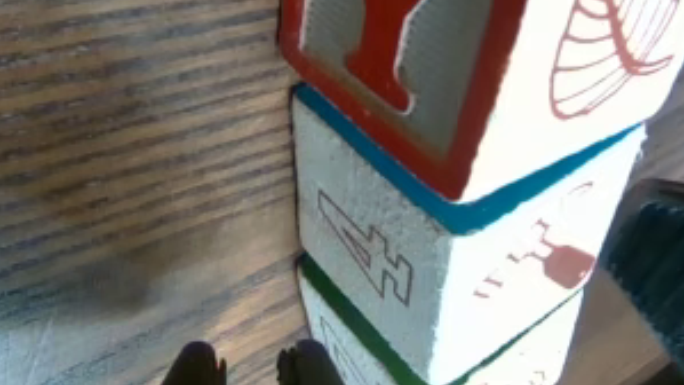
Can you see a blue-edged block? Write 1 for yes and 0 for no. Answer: 1
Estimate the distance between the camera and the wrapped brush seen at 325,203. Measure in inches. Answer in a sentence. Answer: This image doesn't seem to have a wrapped brush in it.
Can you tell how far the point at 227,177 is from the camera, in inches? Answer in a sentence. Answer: That's 3.7 in.
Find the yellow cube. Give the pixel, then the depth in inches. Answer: The camera can't see the yellow cube from here.
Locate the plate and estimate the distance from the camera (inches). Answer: I'd need a view that shows the plate, and this one doesn't.
